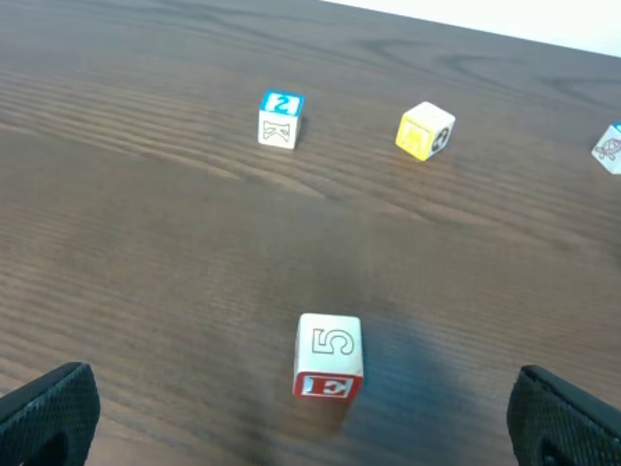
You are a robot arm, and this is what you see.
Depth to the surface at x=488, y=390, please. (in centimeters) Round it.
The surface at x=488, y=390 sits 24 cm from the camera.

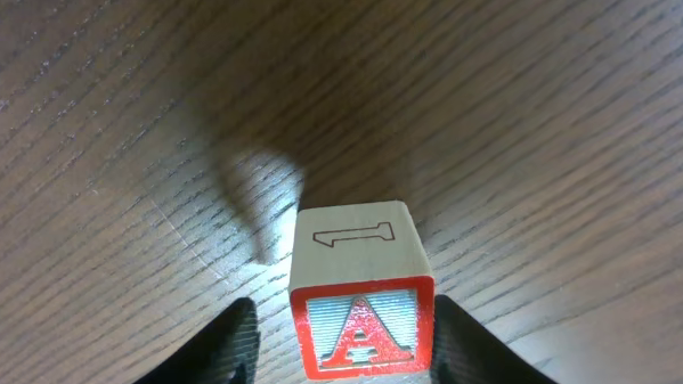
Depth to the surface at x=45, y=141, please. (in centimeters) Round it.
The surface at x=45, y=141 sits 9 cm from the camera.

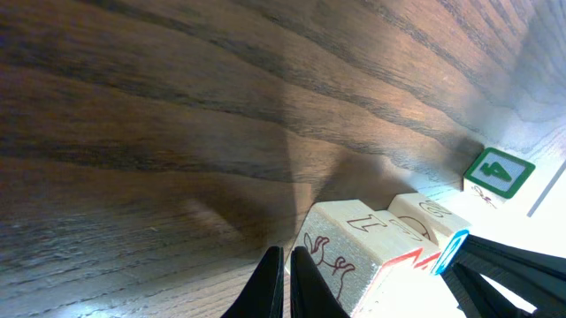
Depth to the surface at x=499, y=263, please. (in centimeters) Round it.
The surface at x=499, y=263 sits 13 cm from the camera.

